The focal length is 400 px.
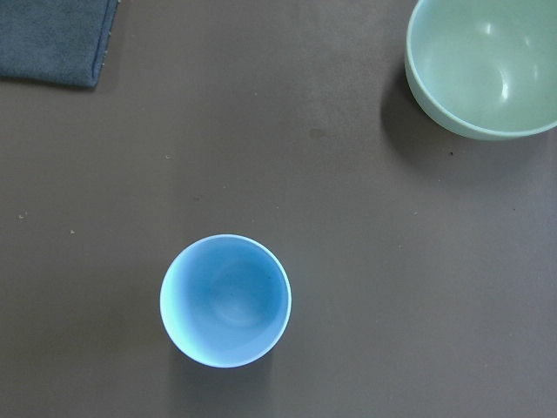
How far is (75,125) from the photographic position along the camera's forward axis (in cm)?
34.4

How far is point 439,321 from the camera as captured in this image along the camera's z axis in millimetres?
310

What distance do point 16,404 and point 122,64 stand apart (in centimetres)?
28.9

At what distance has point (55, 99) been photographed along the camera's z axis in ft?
1.14

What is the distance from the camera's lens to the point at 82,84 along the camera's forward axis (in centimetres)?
34.3

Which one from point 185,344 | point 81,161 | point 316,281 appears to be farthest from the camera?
point 81,161

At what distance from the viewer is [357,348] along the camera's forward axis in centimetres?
30.9

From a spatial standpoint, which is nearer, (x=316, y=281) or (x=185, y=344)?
(x=185, y=344)

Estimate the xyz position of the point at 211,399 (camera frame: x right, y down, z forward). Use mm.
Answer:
(-52, 146, 306)

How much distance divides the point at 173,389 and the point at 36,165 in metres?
0.22

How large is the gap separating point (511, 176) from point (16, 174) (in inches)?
16.13

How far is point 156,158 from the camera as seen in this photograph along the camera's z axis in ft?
1.11

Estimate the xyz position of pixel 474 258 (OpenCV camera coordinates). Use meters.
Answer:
(0.153, 0.040, 0.316)

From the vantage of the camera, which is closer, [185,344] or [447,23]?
[185,344]

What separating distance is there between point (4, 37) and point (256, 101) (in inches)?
8.92

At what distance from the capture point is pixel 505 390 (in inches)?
11.83

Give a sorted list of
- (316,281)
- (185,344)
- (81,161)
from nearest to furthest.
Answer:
(185,344)
(316,281)
(81,161)

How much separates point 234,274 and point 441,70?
239 millimetres

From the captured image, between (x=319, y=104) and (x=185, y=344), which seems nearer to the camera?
(x=185, y=344)

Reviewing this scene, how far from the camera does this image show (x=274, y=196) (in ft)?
1.08

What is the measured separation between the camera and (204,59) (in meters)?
0.35

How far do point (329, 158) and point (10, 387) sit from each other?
12.23 inches

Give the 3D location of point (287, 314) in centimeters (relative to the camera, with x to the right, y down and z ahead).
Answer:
(0.5, 6.2, 23.2)
